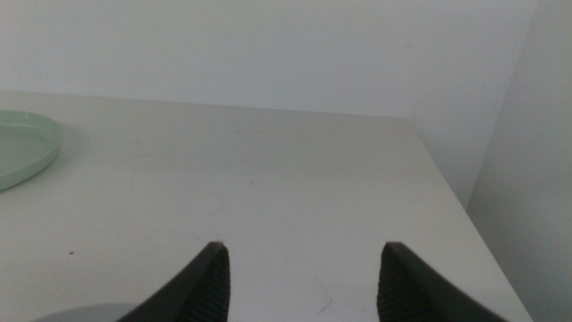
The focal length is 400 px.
- the point at (235, 85) range from camera: 611 mm
- camera-to-point at (46, 112) distance: 570 mm
- the point at (429, 58) or the point at (184, 288) farther away: the point at (429, 58)
- distant one of the point at (431, 117), the point at (567, 82): the point at (431, 117)
- the point at (431, 117) → the point at (475, 60) length: 102 mm
